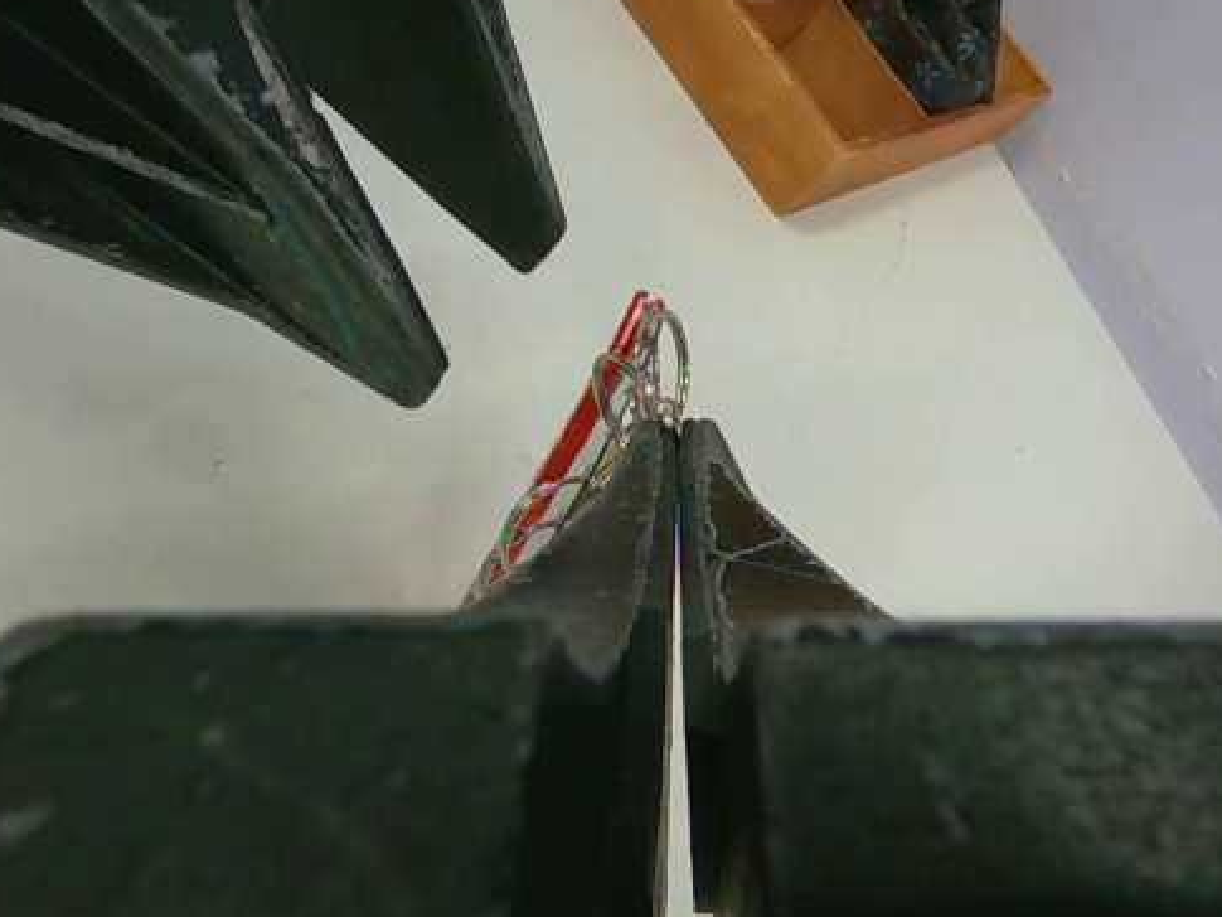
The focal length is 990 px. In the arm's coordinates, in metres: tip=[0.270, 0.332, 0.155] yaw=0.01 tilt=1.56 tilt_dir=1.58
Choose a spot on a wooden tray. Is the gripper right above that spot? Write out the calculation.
Wooden tray: at (812, 114)
Spot straight below the gripper: (350, 696)
Gap right in the image ~ 0.129 m
Gap up in the image ~ 0.256 m
Image right, in the arm's axes = (cos(yaw), sin(yaw)) = (cos(0.01), sin(0.01)) = (1.000, 0.010)
Image up, in the arm's axes = (-sin(yaw), cos(yaw)) = (-0.010, 1.000)
Move = gap right * image right + gap up * image up = 0.129 * (1.000, 0.010) + 0.256 * (-0.010, 1.000) = (0.126, 0.257) m
New position = tip + move = (0.270, 0.332) + (0.126, 0.257) = (0.396, 0.589) m
Length of the move = sqrt(0.126**2 + 0.257**2) = 0.286 m
Lined up (within 0.02 m)? 0.286 >= 0.02, so no
